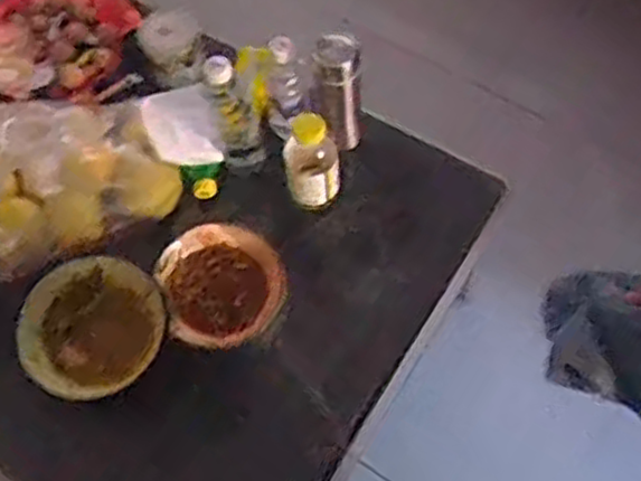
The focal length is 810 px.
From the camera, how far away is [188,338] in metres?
1.02

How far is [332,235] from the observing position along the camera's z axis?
1.11 meters

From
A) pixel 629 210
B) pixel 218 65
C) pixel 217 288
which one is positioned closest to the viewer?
pixel 218 65

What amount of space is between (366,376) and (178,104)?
452mm

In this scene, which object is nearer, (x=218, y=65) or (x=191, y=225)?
(x=218, y=65)

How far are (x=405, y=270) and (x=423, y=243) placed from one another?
0.156 feet

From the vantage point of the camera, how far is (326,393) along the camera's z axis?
3.533 ft

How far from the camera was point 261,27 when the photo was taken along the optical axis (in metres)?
2.39

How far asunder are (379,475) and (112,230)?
1.998ft

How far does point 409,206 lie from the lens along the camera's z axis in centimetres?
112.6

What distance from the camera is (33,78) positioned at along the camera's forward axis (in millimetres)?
1159

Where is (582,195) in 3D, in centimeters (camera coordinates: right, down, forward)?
(60.5, -10.5, 190.2)

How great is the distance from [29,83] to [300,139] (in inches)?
17.29

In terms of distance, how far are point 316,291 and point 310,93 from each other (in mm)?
270

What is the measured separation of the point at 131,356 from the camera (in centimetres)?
101.0

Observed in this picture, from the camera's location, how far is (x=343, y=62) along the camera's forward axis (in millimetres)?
988

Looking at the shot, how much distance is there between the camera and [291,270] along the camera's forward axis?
3.662 feet

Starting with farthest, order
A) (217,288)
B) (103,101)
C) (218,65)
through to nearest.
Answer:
(103,101) > (217,288) > (218,65)

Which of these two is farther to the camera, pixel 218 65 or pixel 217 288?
pixel 217 288

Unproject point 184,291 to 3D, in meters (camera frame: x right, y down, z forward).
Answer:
(-0.177, 0.066, 1.044)

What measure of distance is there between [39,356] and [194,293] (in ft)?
0.68

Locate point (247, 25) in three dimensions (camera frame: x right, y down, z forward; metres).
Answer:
(-0.218, -0.645, 2.415)
